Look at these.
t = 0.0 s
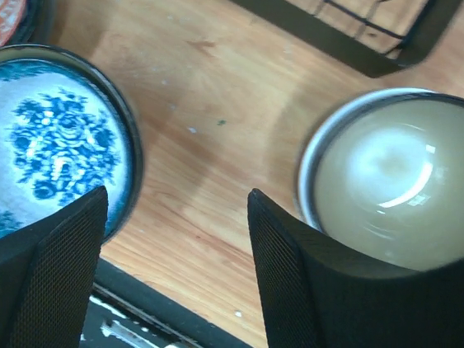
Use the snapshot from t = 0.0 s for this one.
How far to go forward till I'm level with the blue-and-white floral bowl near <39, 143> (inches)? 3.2 inches
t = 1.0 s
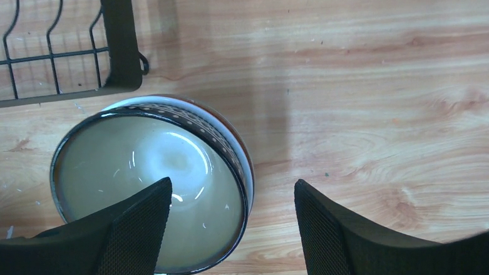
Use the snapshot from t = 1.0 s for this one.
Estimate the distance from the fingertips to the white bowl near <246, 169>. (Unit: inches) 0.5 inches
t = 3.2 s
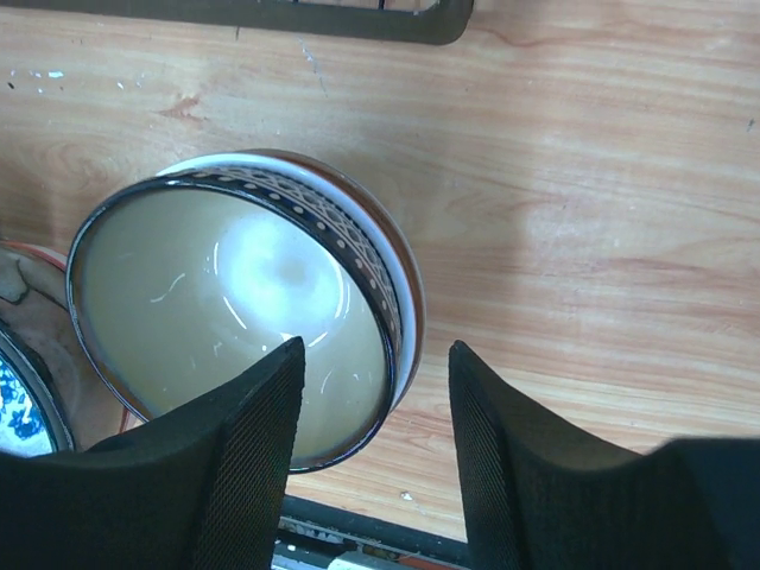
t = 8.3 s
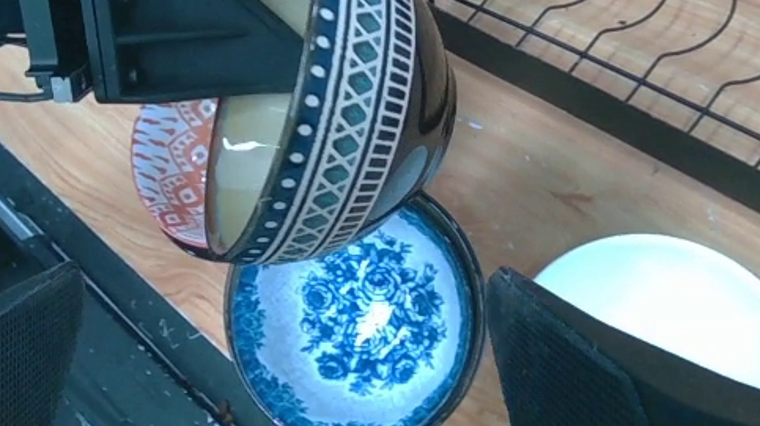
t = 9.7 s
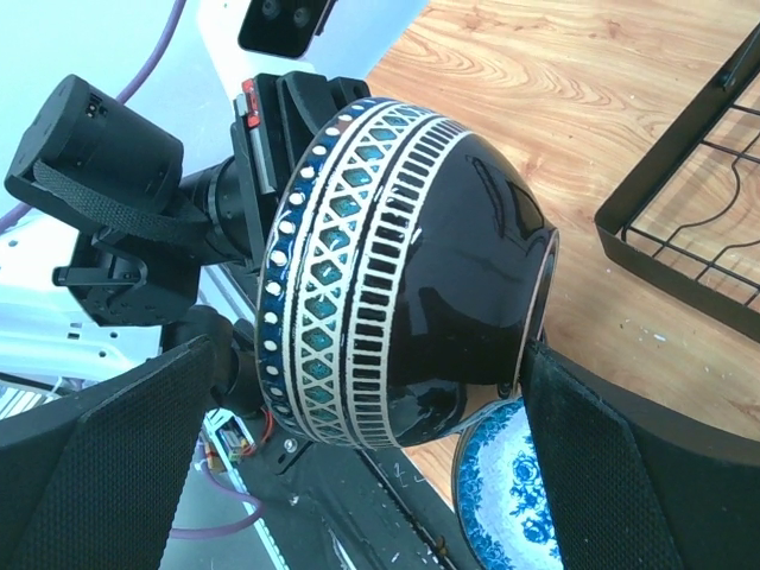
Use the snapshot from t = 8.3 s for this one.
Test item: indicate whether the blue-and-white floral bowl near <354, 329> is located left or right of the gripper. right
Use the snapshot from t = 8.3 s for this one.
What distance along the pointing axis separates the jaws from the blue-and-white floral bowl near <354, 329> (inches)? 3.7 inches
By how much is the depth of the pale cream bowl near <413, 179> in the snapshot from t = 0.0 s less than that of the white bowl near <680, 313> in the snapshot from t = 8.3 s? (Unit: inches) 2.6 inches
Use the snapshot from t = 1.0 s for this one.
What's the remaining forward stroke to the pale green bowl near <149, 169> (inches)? 1.2 inches
